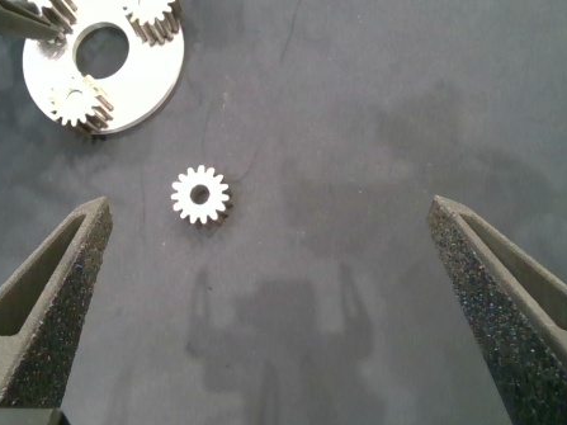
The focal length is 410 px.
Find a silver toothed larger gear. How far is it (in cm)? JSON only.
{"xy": [202, 197], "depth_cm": 30.3}
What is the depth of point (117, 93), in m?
0.33
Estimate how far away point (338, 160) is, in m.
0.31
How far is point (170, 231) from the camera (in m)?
0.32
